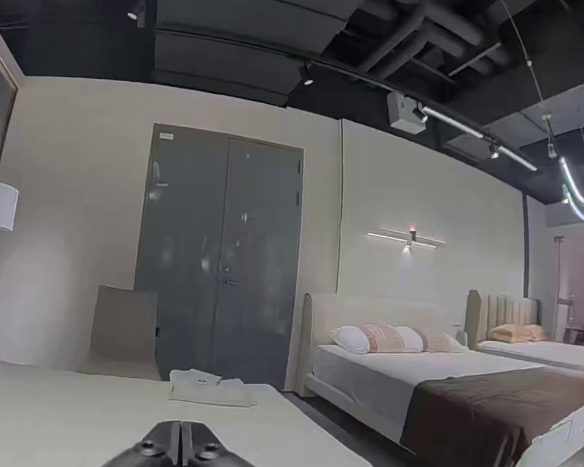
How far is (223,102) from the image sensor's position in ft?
10.378

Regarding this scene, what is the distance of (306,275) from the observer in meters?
3.255

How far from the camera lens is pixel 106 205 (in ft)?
8.544

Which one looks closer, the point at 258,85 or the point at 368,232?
the point at 258,85

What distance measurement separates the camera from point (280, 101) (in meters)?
3.302

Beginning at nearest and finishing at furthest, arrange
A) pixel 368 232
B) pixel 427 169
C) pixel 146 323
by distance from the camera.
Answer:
pixel 146 323
pixel 368 232
pixel 427 169

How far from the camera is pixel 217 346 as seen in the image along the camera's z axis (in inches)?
111.98

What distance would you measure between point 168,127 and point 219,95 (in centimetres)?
60.4

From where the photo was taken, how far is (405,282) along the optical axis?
370.1cm

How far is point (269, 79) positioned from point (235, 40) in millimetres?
613

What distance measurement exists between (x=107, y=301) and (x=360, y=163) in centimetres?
283.2

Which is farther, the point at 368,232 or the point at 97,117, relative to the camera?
the point at 368,232

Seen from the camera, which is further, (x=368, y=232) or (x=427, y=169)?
(x=427, y=169)

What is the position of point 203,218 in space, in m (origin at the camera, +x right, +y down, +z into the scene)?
(-0.755, -0.133, 2.939)

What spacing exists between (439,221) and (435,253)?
1.278 ft

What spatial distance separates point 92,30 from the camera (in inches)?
108.46

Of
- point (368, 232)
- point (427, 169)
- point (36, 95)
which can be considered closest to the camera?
point (36, 95)

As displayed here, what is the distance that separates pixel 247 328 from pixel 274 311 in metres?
0.295

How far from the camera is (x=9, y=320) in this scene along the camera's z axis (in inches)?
82.42

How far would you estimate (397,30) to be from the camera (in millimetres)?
3000

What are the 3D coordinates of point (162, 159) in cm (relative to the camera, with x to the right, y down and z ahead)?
(-110.4, -67.7, 286.1)

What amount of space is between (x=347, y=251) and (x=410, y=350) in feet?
3.667

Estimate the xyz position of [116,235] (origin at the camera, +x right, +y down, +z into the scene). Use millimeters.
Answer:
(-1429, -1, 2606)
